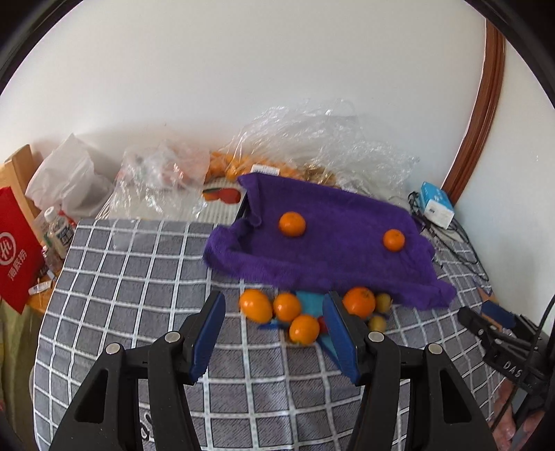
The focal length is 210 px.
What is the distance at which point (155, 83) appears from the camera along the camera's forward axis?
12.76 inches

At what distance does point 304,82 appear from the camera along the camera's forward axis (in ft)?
1.199

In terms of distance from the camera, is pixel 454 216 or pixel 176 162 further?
pixel 454 216

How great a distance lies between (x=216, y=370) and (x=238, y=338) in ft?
0.144

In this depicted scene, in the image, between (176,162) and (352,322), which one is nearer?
(352,322)

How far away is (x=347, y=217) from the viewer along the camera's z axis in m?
0.388

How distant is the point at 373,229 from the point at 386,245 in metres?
0.050

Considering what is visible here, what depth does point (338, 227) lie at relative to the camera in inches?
14.13

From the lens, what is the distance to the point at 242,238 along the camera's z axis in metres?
0.289

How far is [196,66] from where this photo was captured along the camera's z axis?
1.038 ft

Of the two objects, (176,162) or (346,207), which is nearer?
(176,162)

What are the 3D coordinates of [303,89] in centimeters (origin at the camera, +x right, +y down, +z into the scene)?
(6.4, -32.9, 37.7)

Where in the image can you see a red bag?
(17, 246)

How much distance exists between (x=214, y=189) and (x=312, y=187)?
18.7 cm

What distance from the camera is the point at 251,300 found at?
22.1 centimetres

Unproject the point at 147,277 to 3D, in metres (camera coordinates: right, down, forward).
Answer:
(-0.163, 0.047, 0.239)

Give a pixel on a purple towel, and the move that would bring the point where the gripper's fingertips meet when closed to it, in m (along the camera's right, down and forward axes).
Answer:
[330,243], offset (0.088, -0.031, 0.199)

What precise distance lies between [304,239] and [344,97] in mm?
350

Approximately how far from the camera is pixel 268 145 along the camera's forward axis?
0.416 metres
